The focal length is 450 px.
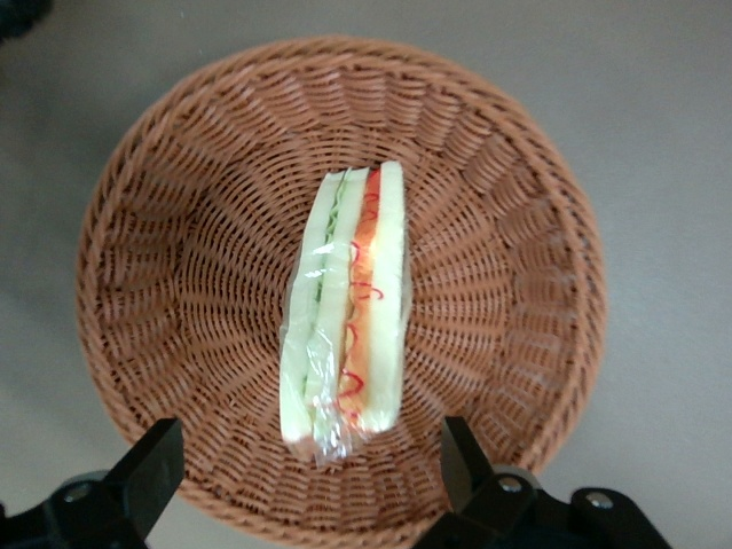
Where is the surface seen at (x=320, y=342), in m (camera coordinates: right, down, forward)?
(-0.020, 0.029, 0.190)

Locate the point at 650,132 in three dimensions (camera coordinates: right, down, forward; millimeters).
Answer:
(171, -85, 265)

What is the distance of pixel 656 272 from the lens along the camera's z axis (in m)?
0.279

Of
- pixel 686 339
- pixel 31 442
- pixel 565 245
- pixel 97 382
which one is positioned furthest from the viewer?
pixel 31 442

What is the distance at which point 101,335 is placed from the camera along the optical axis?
0.255m

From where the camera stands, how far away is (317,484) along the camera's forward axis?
11.37 inches

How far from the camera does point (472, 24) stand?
26.1cm

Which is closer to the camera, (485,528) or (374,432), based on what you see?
(485,528)

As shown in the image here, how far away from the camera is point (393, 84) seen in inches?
9.07

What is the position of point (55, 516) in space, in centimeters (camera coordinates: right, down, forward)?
(-6.7, 5.2, 9.5)

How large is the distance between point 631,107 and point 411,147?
0.438 feet

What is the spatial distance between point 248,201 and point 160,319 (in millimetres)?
94

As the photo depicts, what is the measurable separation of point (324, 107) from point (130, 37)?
0.134 metres

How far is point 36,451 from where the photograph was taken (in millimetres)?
330

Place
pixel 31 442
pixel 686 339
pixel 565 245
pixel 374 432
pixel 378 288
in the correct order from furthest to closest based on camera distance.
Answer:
pixel 31 442, pixel 686 339, pixel 565 245, pixel 378 288, pixel 374 432

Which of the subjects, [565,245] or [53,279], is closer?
[565,245]

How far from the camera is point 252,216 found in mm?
276

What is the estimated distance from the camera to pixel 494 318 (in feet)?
0.908

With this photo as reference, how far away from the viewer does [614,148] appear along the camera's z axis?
0.268 m

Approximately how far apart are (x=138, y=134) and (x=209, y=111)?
0.038 metres

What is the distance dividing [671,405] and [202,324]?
0.316 meters

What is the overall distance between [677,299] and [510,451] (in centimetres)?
14.7

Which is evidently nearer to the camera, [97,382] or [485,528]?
[485,528]
